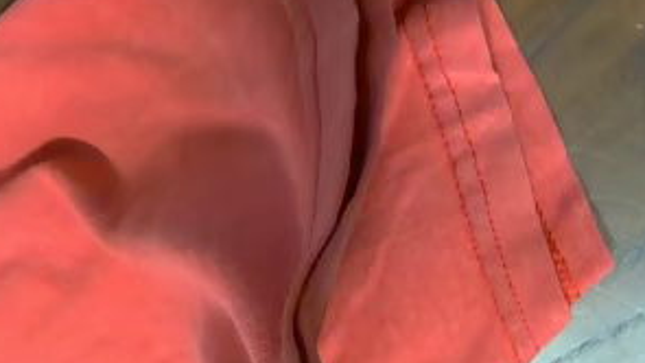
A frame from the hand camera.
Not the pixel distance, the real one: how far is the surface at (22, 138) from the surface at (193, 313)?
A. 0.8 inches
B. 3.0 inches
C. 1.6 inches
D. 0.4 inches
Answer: B
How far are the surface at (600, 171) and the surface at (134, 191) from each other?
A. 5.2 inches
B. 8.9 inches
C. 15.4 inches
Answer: A
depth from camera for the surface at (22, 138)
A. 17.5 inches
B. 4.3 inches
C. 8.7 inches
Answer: C
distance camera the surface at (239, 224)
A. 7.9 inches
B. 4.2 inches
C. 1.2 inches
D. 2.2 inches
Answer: A
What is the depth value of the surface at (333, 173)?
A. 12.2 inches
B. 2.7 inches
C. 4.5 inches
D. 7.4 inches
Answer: D
